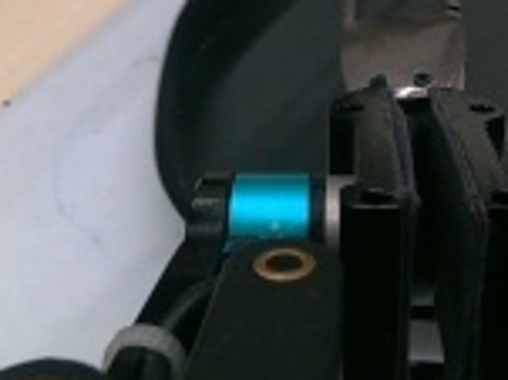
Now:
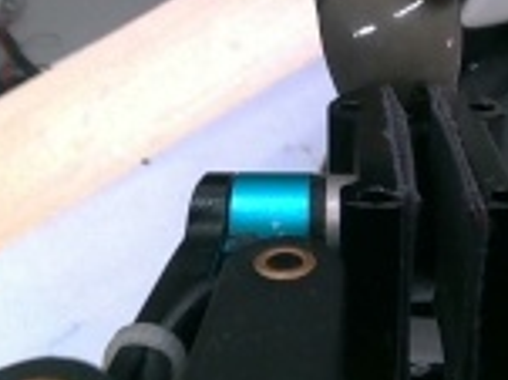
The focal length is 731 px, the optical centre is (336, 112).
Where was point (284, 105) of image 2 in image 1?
[129, 26]
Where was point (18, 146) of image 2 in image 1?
out of view
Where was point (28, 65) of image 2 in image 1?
out of view
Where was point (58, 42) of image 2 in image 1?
out of view
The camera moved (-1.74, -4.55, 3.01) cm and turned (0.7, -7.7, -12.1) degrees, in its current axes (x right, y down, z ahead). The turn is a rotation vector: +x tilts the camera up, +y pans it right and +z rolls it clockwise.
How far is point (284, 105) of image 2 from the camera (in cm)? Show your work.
Match in image 1: (129, 26)
Lens distortion: small
Corrected for the turn = (129, 26) rotated by (-0.7, 7.7, 12.1) degrees = (252, 7)
Parallax in y = 7 - 105 = -98 px
Pixels from centre = 7 - 112 = -105 px
Depth = (focal length * move down - pixels from centre * move ahead) / parallax = (731 * (-4.55) - (-105) * 3.01) / (-98) = (-3326.05 - (-316.05)) / (-98) = -3010 / (-98) = 30.7 cm
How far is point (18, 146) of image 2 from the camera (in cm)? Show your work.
Match in image 1: out of view, so can't triangulate
Depth by eye: about 33.3 cm
